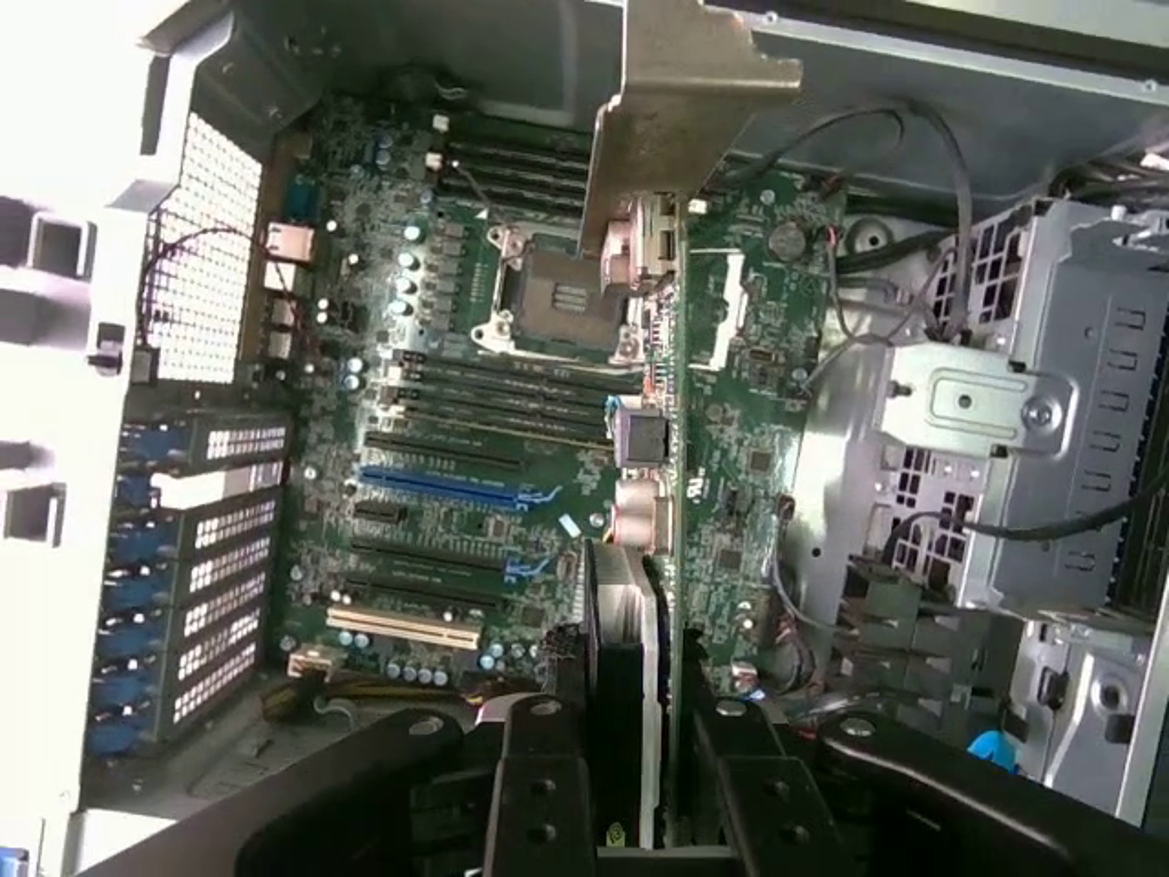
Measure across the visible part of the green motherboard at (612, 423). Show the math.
Physical size ~ 29.0 cm
Endpoints: (289, 374), (797, 452)
Apparent size = sqrt((797 - 289)**2 + (452 - 374)**2) = 514 px
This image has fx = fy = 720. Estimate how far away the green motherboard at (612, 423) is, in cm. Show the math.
Depth = focal length * physical size / apparent size = 720 * 29.0 / 514 = 40.6 cm
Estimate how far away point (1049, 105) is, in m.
0.284
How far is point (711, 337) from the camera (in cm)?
40.5
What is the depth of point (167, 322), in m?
0.302
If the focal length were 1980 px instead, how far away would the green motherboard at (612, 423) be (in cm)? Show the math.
Depth = focal length * physical size / apparent size = 1980 * 29.0 / 514 = 111.7 cm
